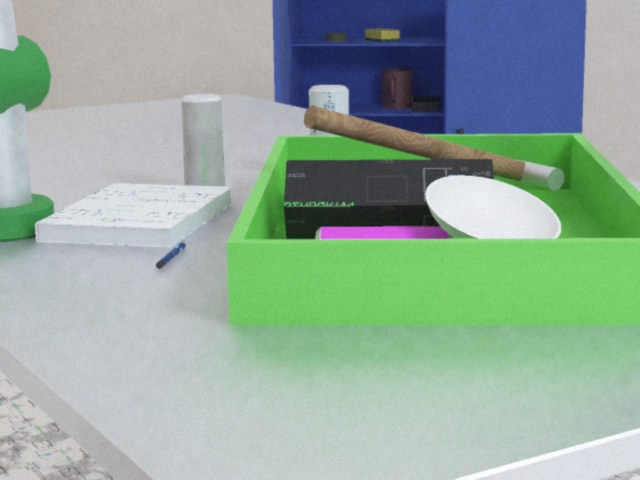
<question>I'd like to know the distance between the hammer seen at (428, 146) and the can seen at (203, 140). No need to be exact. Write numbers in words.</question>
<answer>thirty-three centimetres</answer>
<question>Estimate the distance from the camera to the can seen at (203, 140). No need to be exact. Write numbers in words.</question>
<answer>one hundred sixty-four centimetres</answer>
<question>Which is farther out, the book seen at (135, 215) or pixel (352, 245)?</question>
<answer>the book seen at (135, 215)</answer>
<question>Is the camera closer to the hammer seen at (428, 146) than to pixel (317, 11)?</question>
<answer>yep</answer>
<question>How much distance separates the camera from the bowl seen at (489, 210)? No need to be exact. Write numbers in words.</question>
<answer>one hundred twenty-nine centimetres</answer>
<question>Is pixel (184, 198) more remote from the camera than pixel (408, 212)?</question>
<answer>yep</answer>
